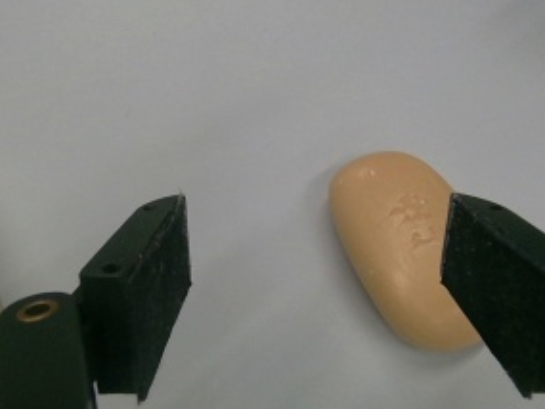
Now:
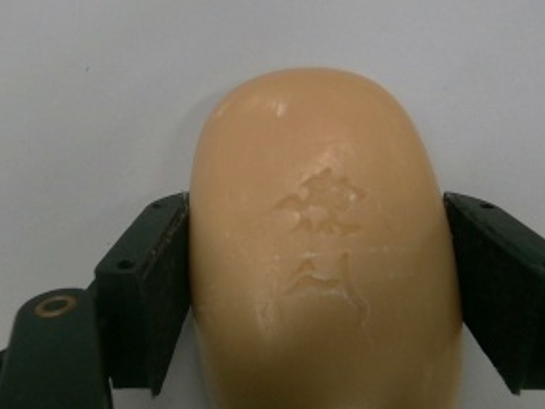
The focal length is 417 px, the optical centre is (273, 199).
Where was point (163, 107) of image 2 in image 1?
[309, 166]
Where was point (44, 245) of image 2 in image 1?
[248, 232]
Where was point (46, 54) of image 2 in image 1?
[242, 137]
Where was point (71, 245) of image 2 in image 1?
[263, 232]
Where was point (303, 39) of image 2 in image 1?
[382, 135]
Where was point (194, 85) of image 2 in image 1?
[324, 155]
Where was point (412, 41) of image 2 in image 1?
[443, 138]
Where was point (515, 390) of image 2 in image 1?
on the gripper
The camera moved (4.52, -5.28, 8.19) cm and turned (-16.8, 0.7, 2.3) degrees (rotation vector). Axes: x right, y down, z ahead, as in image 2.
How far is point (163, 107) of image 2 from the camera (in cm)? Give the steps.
Match in image 1: (309, 166)
Lens distortion: small
Without the rotation = (309, 166) rotated by (16.8, -0.7, -2.3) degrees = (302, 35)
Disparity in x = 302 - 163 = 139 px
Pixels from centre = 302 - 273 = 29 px
Depth = (focal length × move right - pixels from centre × move ahead) / disparity = (417 × 4.52 - 29 × 8.19) / 139 = (1884.84 - 237.51) / 139 = 1647.33 / 139 = 11.9 cm
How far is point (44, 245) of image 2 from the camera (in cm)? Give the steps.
Match in image 1: (248, 232)
Lens distortion: small
Without the rotation = (248, 232) rotated by (16.8, -0.7, -2.3) degrees = (241, 109)
Disparity in x = 241 - 44 = 197 px
Pixels from centre = 241 - 273 = -32 px
Depth = (focal length × move right - pixels from centre × move ahead) / disparity = (417 × 4.52 - (-32) × 8.19) / 197 = (1884.84 - (-262.08)) / 197 = 2146.92 / 197 = 10.9 cm
